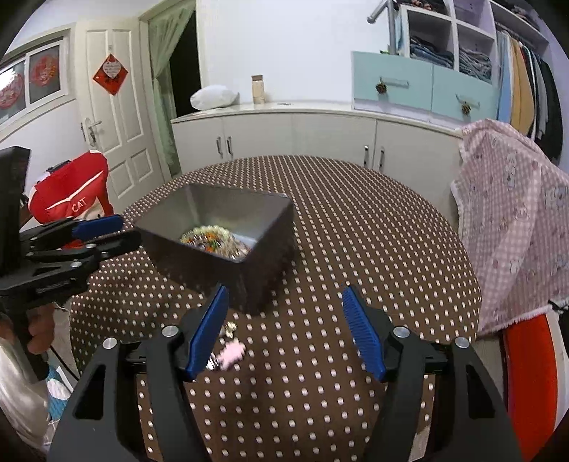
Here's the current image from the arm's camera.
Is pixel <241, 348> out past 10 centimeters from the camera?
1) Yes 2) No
1)
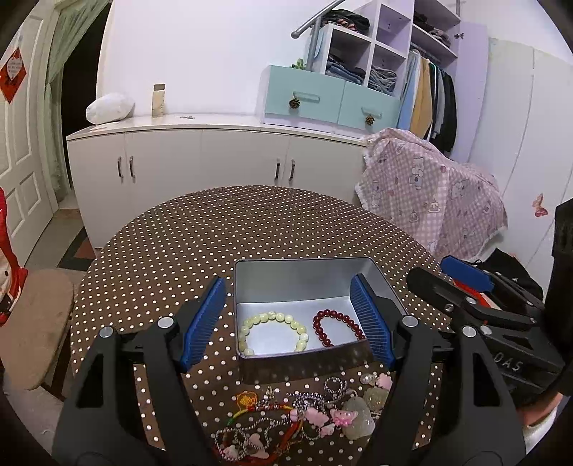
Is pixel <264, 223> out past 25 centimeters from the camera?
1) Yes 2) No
1)
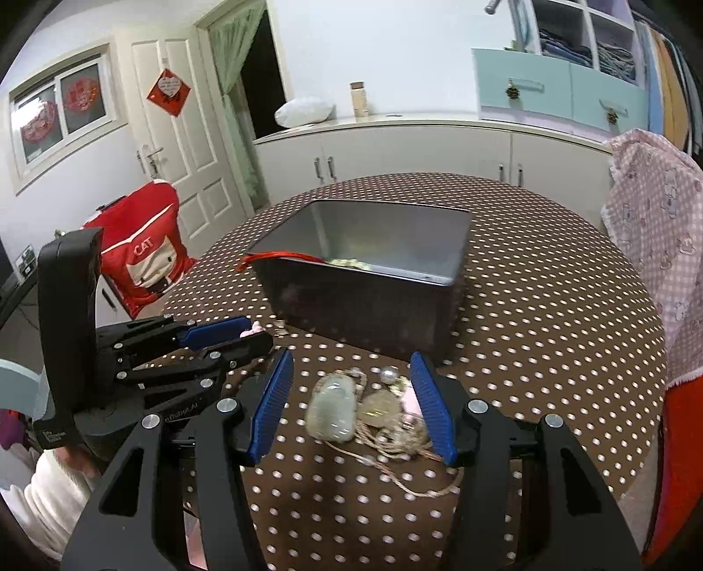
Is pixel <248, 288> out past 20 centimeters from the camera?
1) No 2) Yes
2)
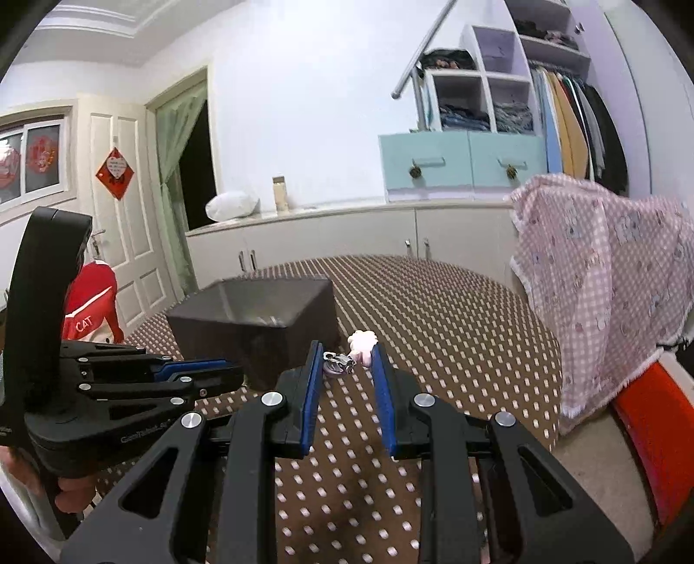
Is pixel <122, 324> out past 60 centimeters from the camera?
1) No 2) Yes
2)
